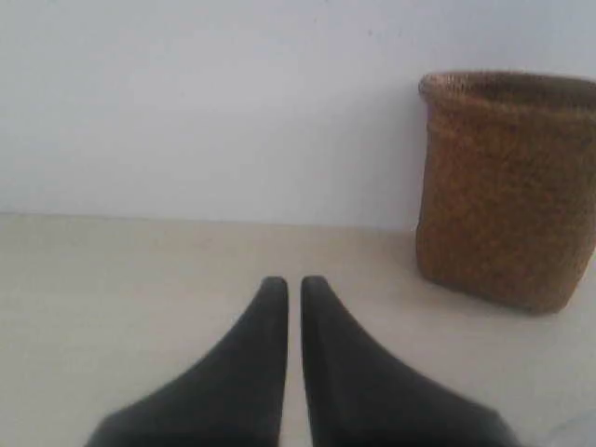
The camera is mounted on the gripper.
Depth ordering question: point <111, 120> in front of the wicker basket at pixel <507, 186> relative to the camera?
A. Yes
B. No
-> B
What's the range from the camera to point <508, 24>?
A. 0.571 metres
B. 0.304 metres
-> A
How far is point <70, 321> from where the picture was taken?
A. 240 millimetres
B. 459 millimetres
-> B
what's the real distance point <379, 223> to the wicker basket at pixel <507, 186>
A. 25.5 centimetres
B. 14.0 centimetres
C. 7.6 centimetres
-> A
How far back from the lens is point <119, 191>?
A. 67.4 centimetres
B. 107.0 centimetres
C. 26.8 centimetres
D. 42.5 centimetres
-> A
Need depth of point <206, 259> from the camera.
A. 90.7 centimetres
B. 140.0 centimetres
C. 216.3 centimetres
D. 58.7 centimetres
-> D
